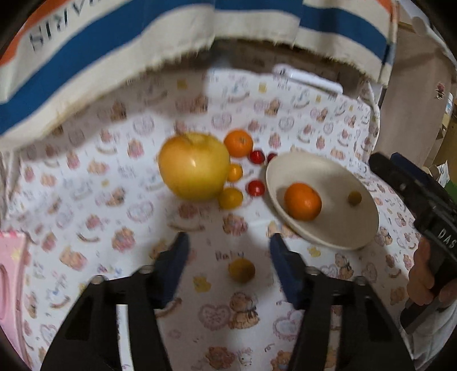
Pick the bigger one in real life: the big yellow apple at pixel x=194, y=165 or the small yellow-orange fruit at pixel x=241, y=270.
The big yellow apple.
The small yellow-orange fruit at pixel x=241, y=270 won't move. To reach it, does the cream plate at pixel x=340, y=171 go up or down in the image?
Down.
Seen from the wrist camera, is moving the small yellow-orange fruit at pixel x=241, y=270 toward the small yellow fruit at pixel x=354, y=198 a move to the right or to the left?
Right.
In this photo, which way must the small yellow fruit at pixel x=354, y=198 travel vertically to reach the small yellow-orange fruit at pixel x=241, y=270: up or down?
Down.
Compared with the big yellow apple at pixel x=194, y=165, is the cream plate at pixel x=340, y=171 closer to the camera or farther from it?
Farther.
To reach the big yellow apple at pixel x=194, y=165, which way would the small yellow fruit at pixel x=354, y=198 need to slide across the image, right or left?
Left.
Which direction, right or left, gets the cream plate at pixel x=340, y=171 over to the small yellow-orange fruit at pixel x=241, y=270?
Left.
Which direction in the image, down or up, should the big yellow apple at pixel x=194, y=165 be moved toward the small yellow-orange fruit at pixel x=241, y=270?
Down.
